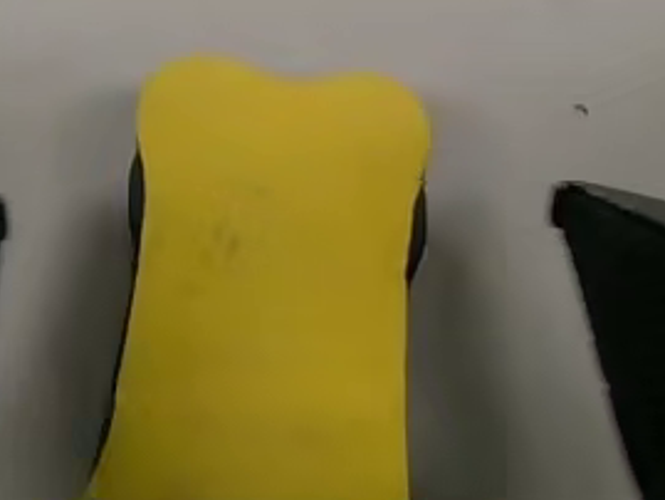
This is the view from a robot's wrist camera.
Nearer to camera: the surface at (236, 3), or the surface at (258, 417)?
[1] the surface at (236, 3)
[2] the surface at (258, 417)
[2]

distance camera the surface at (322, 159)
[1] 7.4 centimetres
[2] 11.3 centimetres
[2]

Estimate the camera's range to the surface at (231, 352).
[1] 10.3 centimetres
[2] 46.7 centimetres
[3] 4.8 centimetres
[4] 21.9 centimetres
[1]

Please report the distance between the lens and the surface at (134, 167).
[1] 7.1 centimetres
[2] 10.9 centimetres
[2]

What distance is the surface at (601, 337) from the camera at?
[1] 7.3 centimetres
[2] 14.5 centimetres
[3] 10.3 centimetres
[3]

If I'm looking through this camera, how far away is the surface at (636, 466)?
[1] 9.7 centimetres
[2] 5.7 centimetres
[1]

